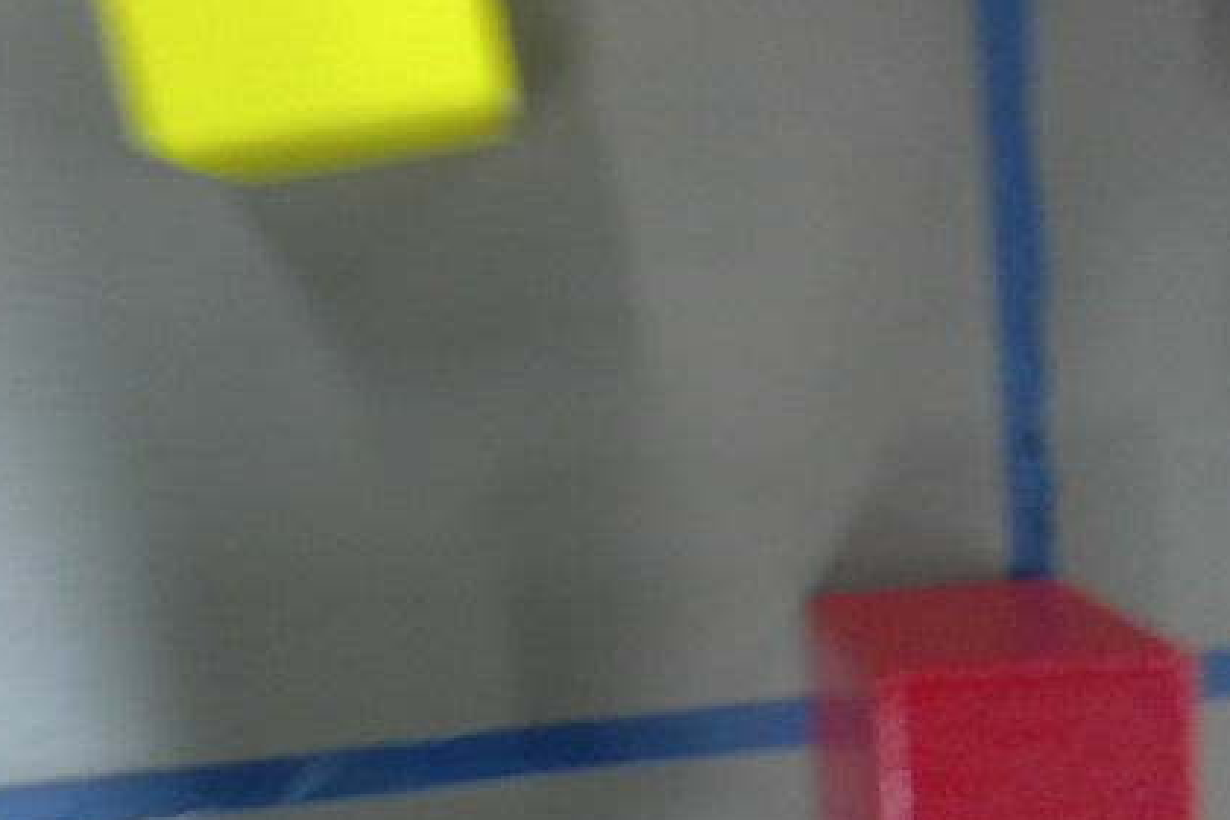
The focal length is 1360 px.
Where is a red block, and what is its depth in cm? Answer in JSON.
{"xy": [1003, 721], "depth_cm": 20.2}
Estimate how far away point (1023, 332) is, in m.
0.241
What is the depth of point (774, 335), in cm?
23.9
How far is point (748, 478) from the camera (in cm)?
24.5
